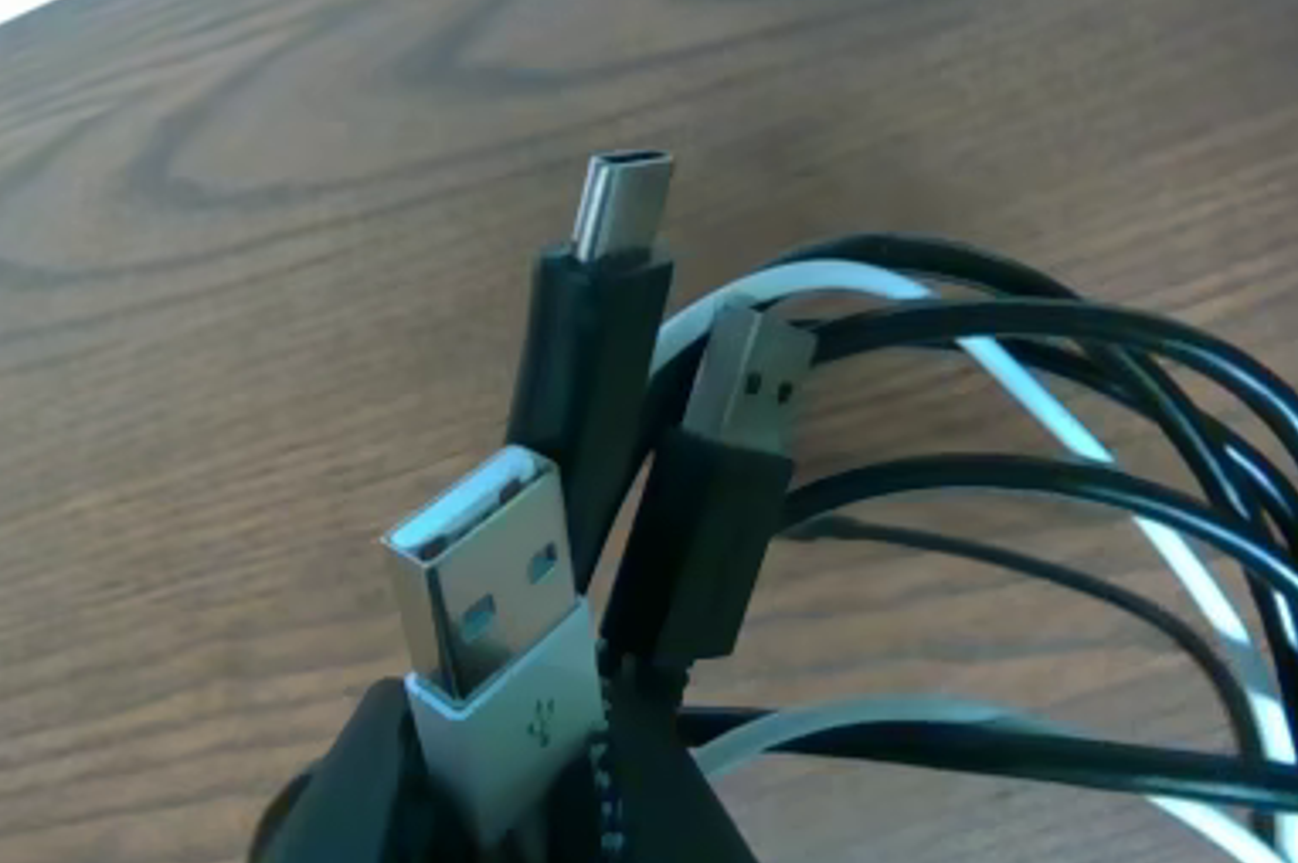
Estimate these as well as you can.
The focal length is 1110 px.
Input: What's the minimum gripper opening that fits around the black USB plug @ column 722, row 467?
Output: Around 13mm, I'd say.
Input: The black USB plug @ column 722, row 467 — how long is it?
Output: I'd say 35mm.
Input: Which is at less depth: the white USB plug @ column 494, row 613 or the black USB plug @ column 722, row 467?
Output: Going with the white USB plug.
